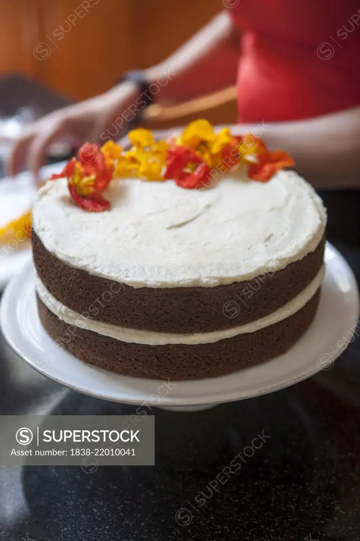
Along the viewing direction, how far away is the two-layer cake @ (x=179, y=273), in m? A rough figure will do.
About 0.61 meters
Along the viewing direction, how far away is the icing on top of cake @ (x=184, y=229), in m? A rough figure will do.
About 0.67 meters
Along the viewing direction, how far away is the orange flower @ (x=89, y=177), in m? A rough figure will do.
About 0.71 meters
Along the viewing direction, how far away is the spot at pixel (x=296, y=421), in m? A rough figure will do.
About 0.67 meters
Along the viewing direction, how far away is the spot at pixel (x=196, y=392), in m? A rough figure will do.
About 0.62 meters
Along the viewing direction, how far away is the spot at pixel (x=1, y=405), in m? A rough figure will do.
About 0.67 meters
